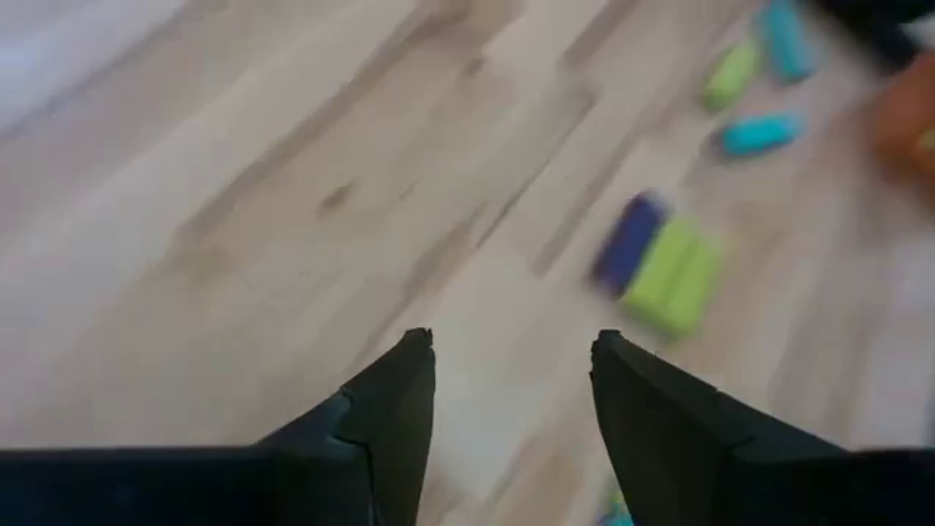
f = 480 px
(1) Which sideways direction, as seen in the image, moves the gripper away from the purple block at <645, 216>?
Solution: left
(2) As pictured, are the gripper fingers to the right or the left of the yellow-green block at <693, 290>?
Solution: left
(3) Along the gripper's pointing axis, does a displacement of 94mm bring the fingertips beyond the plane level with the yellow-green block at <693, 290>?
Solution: no
